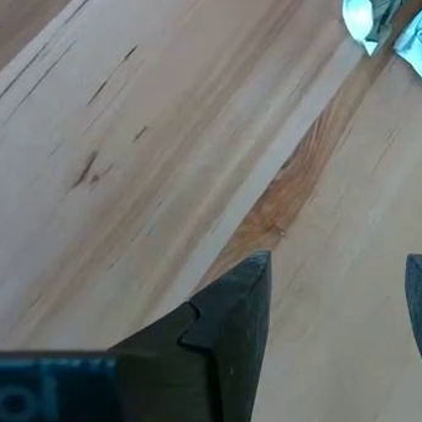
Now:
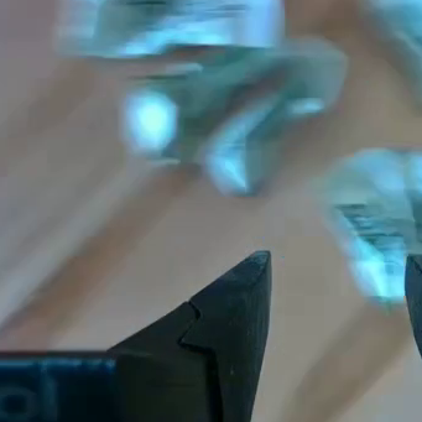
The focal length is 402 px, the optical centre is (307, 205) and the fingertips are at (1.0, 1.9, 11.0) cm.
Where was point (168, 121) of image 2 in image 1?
[371, 11]
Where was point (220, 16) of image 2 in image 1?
out of view
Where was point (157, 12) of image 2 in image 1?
out of view
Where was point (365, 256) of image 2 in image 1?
out of view
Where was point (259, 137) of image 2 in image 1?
out of view
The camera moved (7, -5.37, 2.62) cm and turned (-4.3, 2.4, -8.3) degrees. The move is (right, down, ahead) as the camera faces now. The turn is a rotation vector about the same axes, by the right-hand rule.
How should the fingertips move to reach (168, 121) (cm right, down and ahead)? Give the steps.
Same point in image 1: (371, 11)
Lens distortion: small
Without the rotation = (371, 11) rotated by (4.3, -2.4, 8.3) degrees = (386, -15)
Parallax in x = 386 - 168 = 218 px
Pixels from centre = 386 - 307 = 79 px
Depth = (focal length * move right - pixels from centre * move ahead) / parallax = (402 * 7 - 79 * 2.62) / 218 = (2814 - 206.98) / 218 = 2607.02 / 218 = 12.0 cm
Right of the camera = (x - centre x) * depth / focal length = (168 - 307) * 12.0 / 402 = -4.1 cm
Down from the camera = (y - centre y) * depth / focal length = (121 - 205) * 12.0 / 402 = -2.5 cm
Offset = (right, down, depth) - fingertips = (-4.1, -2.5, 12.0) - (1.0, 1.9, 11.0) = (-5.1, -4.4, 1.0) cm
Would the fingertips close on that exact spot? no
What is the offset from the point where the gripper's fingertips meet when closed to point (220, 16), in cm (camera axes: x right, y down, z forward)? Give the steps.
Same point in image 1: out of view, so can't triangulate
Depth by eye ≈ 11.9 cm
Right of the camera = (x - centre x) * depth / focal length = (220 - 307) * 11.9 / 402 = -2.6 cm
Down from the camera = (y - centre y) * depth / focal length = (16 - 205) * 11.9 / 402 = -5.6 cm
Offset = (right, down, depth) - fingertips = (-2.6, -5.6, 11.9) - (1.0, 1.9, 11.0) = (-3.6, -7.5, 0.9) cm
Would the fingertips close on that exact spot? no
